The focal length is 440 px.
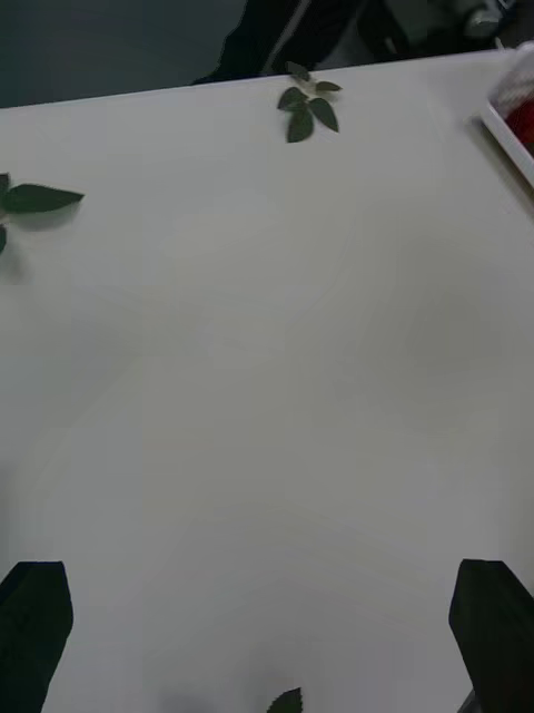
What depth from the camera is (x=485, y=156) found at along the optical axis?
2.503ft

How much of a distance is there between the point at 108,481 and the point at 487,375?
47.8cm

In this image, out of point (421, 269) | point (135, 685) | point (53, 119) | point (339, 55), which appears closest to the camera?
point (135, 685)

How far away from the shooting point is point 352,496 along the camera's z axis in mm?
436

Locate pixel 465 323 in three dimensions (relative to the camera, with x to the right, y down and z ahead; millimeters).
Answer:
(272, -45, 588)

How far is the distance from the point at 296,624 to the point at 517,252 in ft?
2.092

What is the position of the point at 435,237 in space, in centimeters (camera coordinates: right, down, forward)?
(24.7, -17.2, 62.8)

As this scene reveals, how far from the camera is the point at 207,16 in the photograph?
1734mm

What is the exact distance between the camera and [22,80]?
4.339 feet

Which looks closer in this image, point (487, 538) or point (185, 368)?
point (185, 368)

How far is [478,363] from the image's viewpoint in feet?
1.874

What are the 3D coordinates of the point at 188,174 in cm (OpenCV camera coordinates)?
(-8.7, -21.0, 50.0)

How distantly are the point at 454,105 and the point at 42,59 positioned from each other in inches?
50.99

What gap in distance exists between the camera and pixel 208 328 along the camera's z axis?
44.1 centimetres

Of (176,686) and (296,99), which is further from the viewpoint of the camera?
(296,99)

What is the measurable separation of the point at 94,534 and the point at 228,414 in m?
0.151

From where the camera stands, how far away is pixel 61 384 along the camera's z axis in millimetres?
370

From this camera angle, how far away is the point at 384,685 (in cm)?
38.4

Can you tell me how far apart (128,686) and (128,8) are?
6.648ft

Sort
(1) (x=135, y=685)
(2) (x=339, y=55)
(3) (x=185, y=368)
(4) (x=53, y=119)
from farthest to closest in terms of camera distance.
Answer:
(2) (x=339, y=55) → (4) (x=53, y=119) → (3) (x=185, y=368) → (1) (x=135, y=685)

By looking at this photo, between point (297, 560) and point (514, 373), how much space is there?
402mm

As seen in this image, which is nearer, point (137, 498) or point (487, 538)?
point (137, 498)

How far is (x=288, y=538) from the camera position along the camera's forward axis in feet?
1.303
